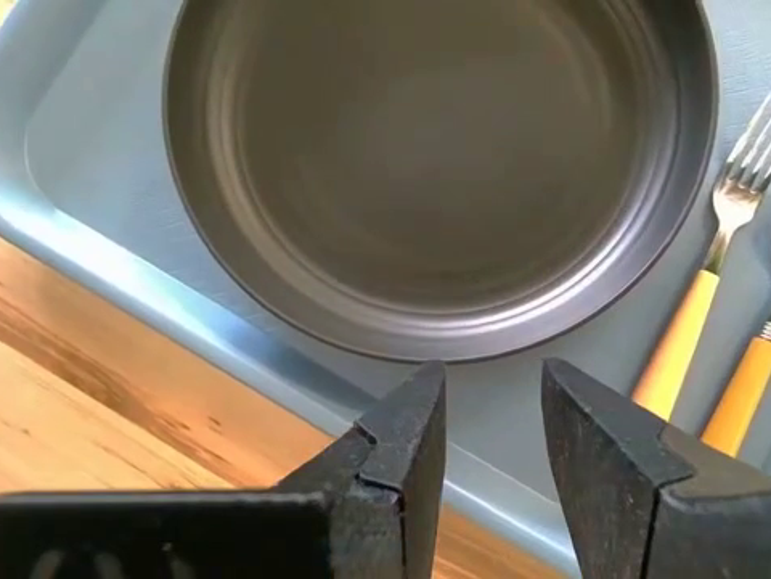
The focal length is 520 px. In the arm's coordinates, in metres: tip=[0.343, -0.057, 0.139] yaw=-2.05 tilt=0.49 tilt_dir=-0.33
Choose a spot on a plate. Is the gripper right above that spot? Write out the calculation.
Plate: pixel (440, 161)
Where the gripper would land: (493, 365)
Error right in the picture: about -0.026 m
Error up in the picture: about 0.102 m
Picture right, in the arm's axes = (cos(yaw), sin(yaw)) = (cos(-2.05), sin(-2.05)) = (-0.461, -0.887)
Picture up, in the arm's axes = (-sin(yaw), cos(yaw)) = (0.887, -0.461)
Move = error right * picture right + error up * picture up = -0.026 * (-0.461, -0.887) + 0.102 * (0.887, -0.461) = (0.102, -0.024) m
New position = tip + move = (0.343, -0.057) + (0.102, -0.024) = (0.445, -0.081) m
Length of the move = sqrt(0.102^2 + (-0.024)^2) = 0.105 m
Lined up (within 0.02 m)? 0.105 >= 0.02, so no
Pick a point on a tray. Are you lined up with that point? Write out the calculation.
Tray: pixel (71, 192)
Where the gripper would land: (493, 365)
Error right in the picture: about -0.222 m
Error up in the picture: about 0.090 m
Picture right, in the arm's axes = (cos(yaw), sin(yaw)) = (cos(-2.05), sin(-2.05)) = (-0.461, -0.887)
Picture up, in the arm's axes = (-sin(yaw), cos(yaw)) = (0.887, -0.461)
Move = error right * picture right + error up * picture up = -0.222 * (-0.461, -0.887) + 0.090 * (0.887, -0.461) = (0.182, 0.155) m
New position = tip + move = (0.343, -0.057) + (0.182, 0.155) = (0.525, 0.098) m
Length of the move = sqrt(0.182^2 + 0.155^2) = 0.239 m
Lined up (within 0.02 m)? 0.239 >= 0.02, so no
